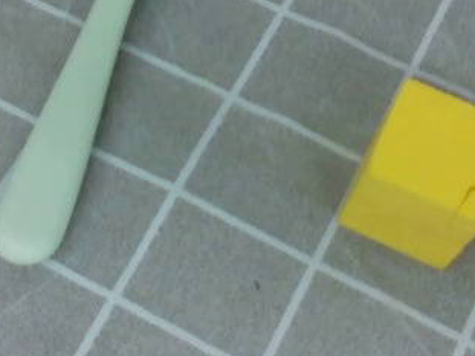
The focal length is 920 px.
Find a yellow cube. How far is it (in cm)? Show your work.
Position in the image: (422, 197)
Edge pixels: (399, 251), (466, 100)
Apparent size = √((466 − 399)² + (251 − 100)²) = 165 px
Actual size ≈ 4.9 cm
Distance = focal length × actual size ÷ apparent size = 920 × 4.9 ÷ 165 = 27.3 cm
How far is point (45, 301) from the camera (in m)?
0.274
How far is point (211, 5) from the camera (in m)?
0.320
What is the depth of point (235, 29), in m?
0.316
